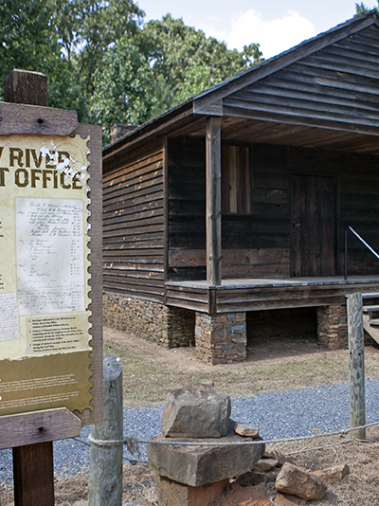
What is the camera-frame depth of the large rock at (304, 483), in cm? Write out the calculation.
Opposite edges: (277, 474), (323, 497)
Actual size across the view ≈ 32.7 cm
Size in the image = √((323 − 277)² + (497 − 474)²) = 51 px
Focal length ≈ 510 px
Distance = focal length × actual size / size in the image = 510 × 32.7 / 51 = 327.0 cm
